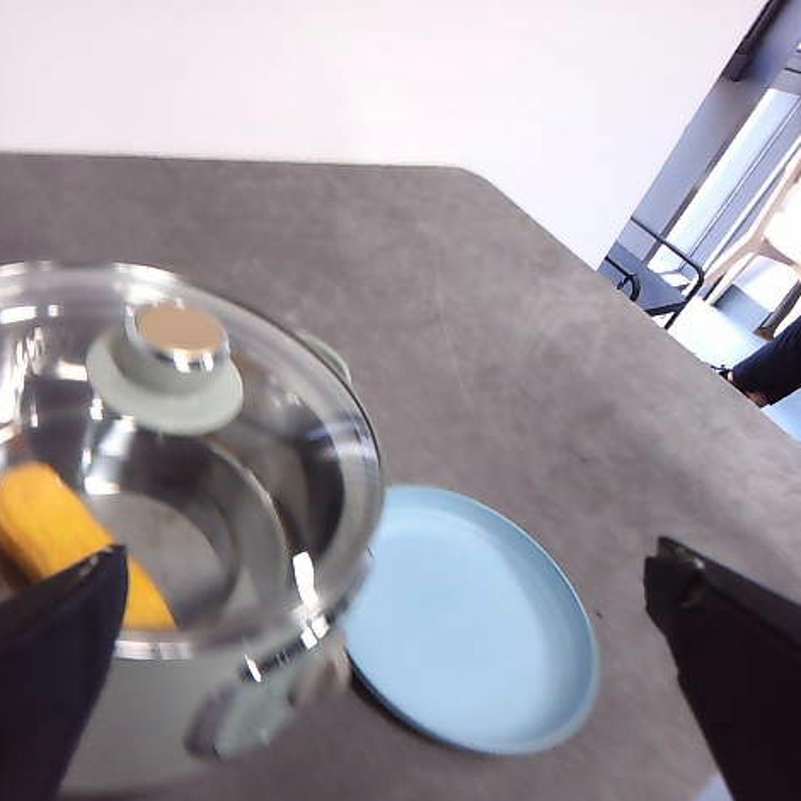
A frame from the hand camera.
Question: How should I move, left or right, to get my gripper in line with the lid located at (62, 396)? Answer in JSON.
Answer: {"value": "left"}

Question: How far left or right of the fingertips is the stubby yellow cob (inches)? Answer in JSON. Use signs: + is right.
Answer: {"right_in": -6.6}

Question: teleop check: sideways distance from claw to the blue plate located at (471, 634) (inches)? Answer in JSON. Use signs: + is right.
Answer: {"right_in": 2.1}

